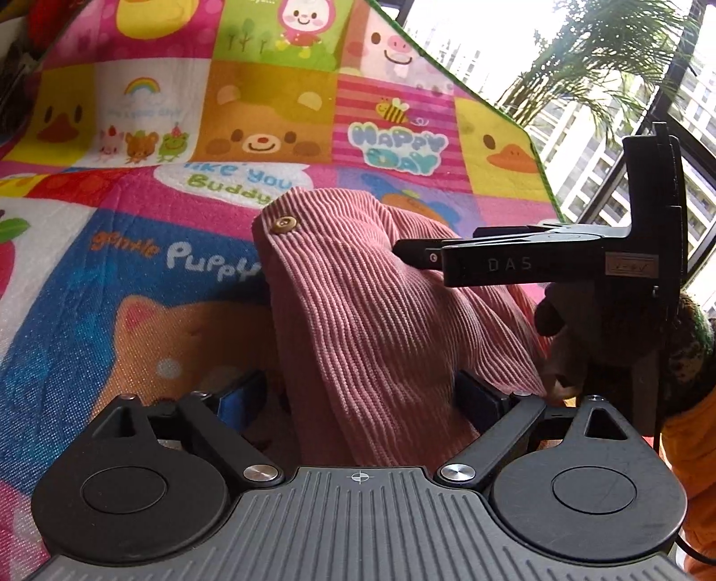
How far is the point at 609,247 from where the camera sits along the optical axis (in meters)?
0.126

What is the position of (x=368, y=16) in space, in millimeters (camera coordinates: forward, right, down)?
(392, 16, -441)

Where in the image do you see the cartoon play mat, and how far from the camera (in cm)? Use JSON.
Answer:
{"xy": [278, 112], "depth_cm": 42.2}

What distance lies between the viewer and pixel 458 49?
197.1 cm

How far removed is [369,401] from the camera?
119 millimetres

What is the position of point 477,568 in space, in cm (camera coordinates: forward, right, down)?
(3.5, 1.8, 4.1)

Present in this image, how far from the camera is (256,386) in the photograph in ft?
0.409

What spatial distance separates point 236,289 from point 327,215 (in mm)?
78

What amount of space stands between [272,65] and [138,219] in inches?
13.16

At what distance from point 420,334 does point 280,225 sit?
8.2 cm

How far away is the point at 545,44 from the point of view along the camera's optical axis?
3.880 feet

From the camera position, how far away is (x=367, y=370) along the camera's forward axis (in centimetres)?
12.5

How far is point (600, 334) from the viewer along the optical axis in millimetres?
138

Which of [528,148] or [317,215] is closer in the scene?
[317,215]

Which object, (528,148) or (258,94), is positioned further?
(528,148)

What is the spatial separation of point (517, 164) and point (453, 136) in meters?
0.111

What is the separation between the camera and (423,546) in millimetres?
41
